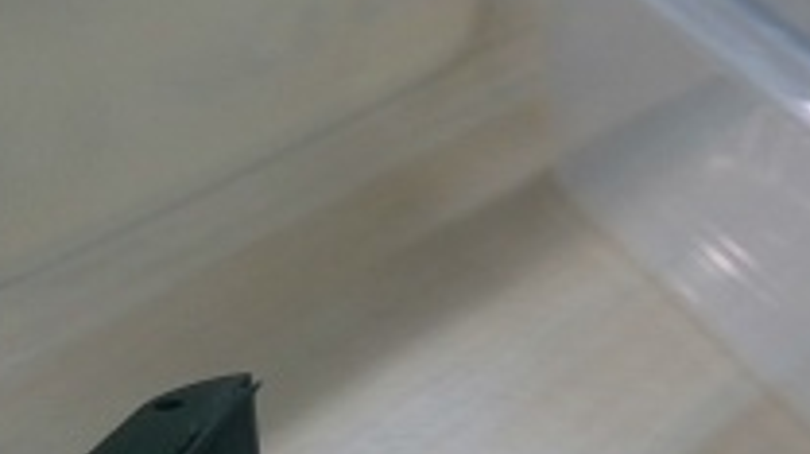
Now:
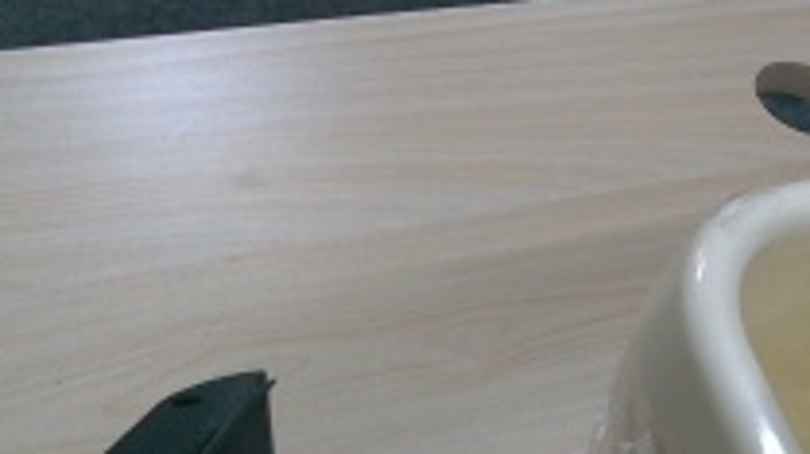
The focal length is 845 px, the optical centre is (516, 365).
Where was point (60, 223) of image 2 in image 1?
out of view
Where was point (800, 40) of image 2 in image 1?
out of view
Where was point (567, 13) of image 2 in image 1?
out of view
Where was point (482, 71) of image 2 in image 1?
out of view
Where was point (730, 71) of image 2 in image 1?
out of view
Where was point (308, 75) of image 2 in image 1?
out of view
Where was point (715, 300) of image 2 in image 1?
moved
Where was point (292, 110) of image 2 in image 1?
out of view
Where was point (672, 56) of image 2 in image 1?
out of view
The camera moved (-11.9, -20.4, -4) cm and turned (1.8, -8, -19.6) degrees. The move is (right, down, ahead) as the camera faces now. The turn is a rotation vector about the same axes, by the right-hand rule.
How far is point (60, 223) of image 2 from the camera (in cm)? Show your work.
In image 1: out of view, so can't triangulate
Estimated depth ≈ 28.7 cm
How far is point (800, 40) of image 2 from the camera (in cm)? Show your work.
In image 1: out of view, so can't triangulate
Estimated depth ≈ 41.8 cm
